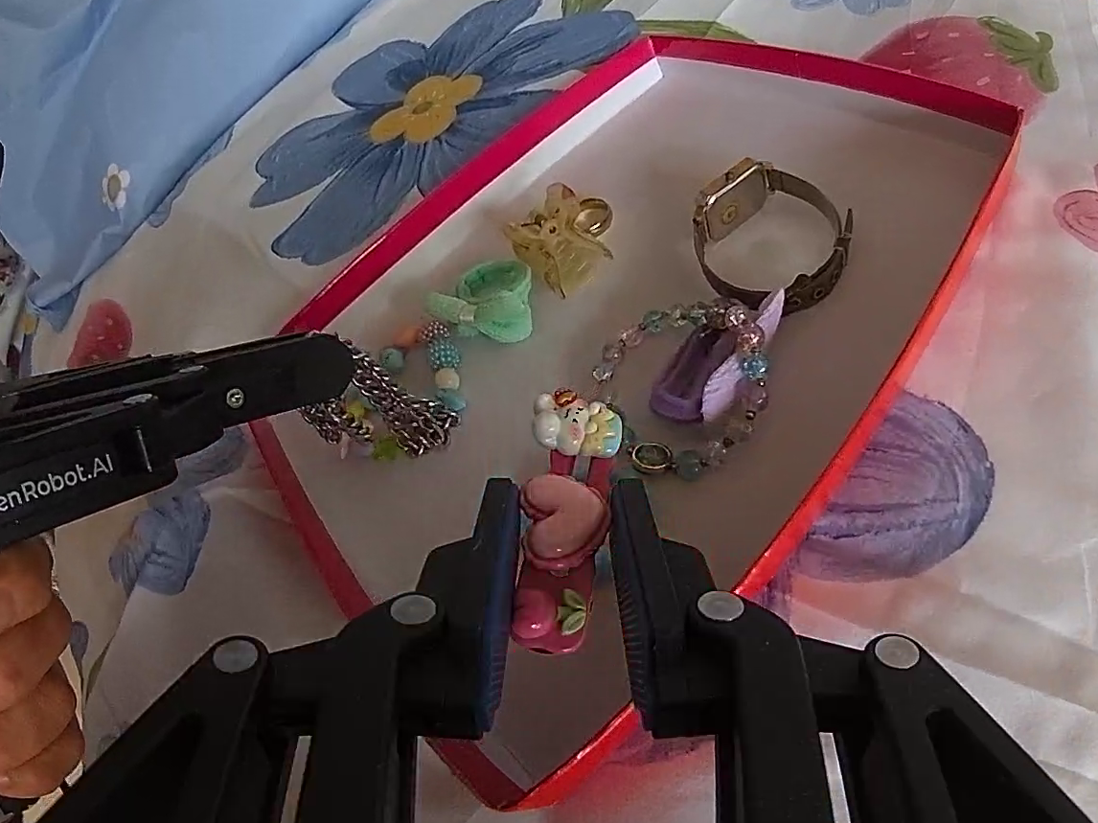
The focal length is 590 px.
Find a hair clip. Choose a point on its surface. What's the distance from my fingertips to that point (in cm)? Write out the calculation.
Where the fingertips would meet: at (562, 506), depth ≈ 12.9 cm
Hair clip: at (559, 242), depth ≈ 22.2 cm
Forward = object depth - fingertip depth = 22.2 - 12.9 = 9.3 cm
Right of the fingertips ≈ -0.1 cm
Down from the fingertips ≈ -7.5 cm
Distance = √(forward² + right² + down²) = √(9.3² + (-0.1)² + (-7.5)²) = 11.9 cm
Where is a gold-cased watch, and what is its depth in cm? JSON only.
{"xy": [745, 186], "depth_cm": 21.1}
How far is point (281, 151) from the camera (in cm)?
41.2
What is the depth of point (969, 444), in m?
0.135
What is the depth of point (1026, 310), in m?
0.150
